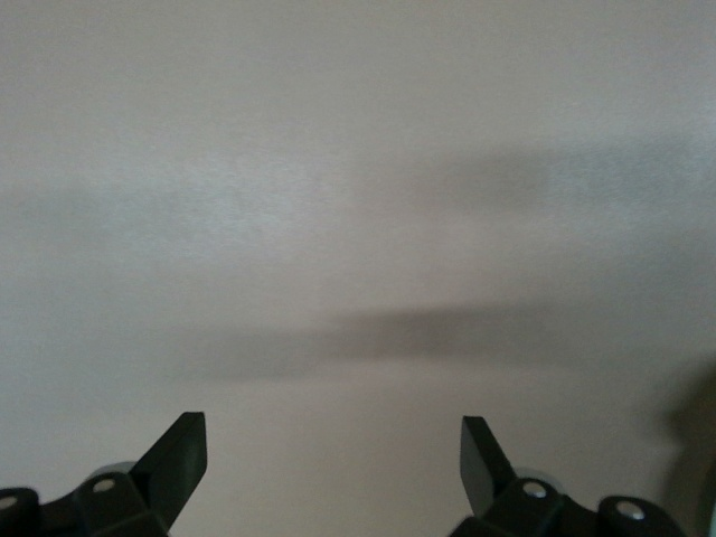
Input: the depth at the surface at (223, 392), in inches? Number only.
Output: 10.8
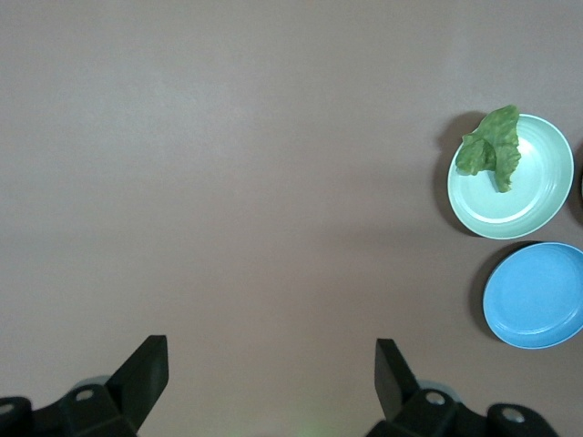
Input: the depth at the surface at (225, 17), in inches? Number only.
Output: 20.8
